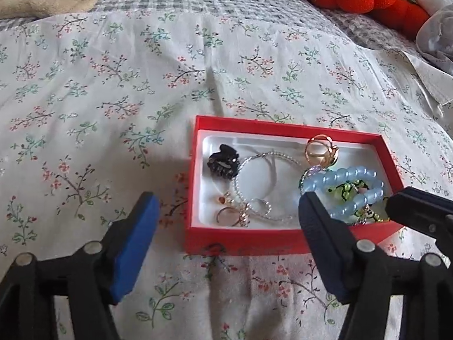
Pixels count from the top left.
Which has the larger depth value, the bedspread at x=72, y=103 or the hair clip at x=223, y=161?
the bedspread
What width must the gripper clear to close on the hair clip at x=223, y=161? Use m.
The hair clip at x=223, y=161: about 0.023 m.
